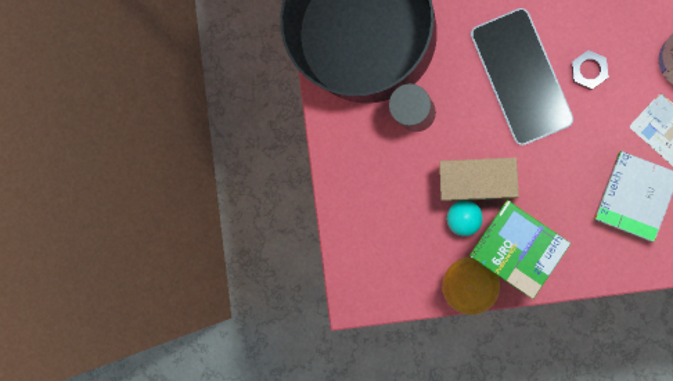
What's the depth of the nut at <594, 60> in this frame?
[A] 34 cm
[B] 62 cm
[C] 115 cm
Answer: [C]
How far is the phone at <521, 76> from me, looking through this camera?
[A] 71 cm
[B] 117 cm
[C] 43 cm
Answer: [B]
Would the ball at <464, 218> be more than 300 cm from the camera in this shot?
[A] No
[B] Yes
Answer: [A]
At what distance from the camera does the surface at <531, 205> appear?
[A] 117 cm
[B] 218 cm
Answer: [A]
State how much farther from the camera the surface at <670, 299> is than the surface at <522, 81>.
[A] 158 cm
[B] 96 cm
[C] 58 cm
[D] 261 cm
Answer: [C]
Where along the depth axis is the surface at <500, 25>, counting from the camera?
[A] 353 cm
[B] 170 cm
[C] 245 cm
[D] 118 cm
Answer: [D]
Give me the depth of the surface at <316, 42>.
[A] 231 cm
[B] 122 cm
Answer: [B]
What's the camera's distance to the surface at <416, 28>?
[A] 177 cm
[B] 120 cm
Answer: [B]
